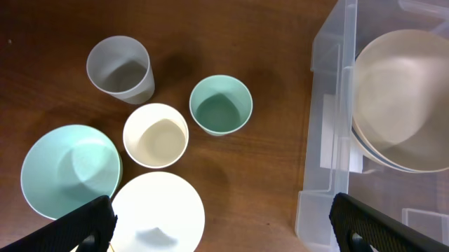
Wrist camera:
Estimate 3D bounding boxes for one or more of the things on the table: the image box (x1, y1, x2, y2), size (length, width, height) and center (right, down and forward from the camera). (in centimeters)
- white cup: [86, 36, 154, 104]; [7.8, 7.6, 8.6]; [-13.5, -7.0, 32.4] cm
- white cup: [123, 104, 189, 169]; [7.9, 6.9, 7.9]; [-9.0, 1.6, 31.4] cm
- green cup: [189, 75, 253, 136]; [7.6, 7.0, 7.9]; [-0.7, -2.4, 33.0] cm

